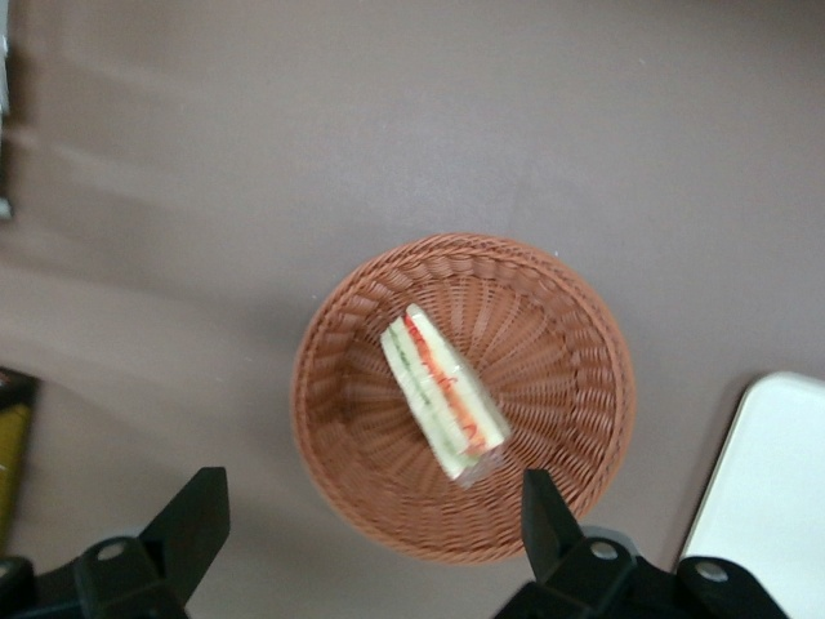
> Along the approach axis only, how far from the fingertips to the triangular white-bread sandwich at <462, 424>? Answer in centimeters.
19.5 centimeters
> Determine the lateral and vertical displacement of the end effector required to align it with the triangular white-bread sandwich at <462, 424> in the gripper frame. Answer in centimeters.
4.7 centimeters to the right, then 6.0 centimeters down
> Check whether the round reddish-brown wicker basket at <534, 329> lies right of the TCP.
Yes
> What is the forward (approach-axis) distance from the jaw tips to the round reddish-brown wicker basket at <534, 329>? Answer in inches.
11.6 inches
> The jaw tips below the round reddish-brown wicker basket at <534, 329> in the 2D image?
Yes
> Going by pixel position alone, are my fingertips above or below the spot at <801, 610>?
Above
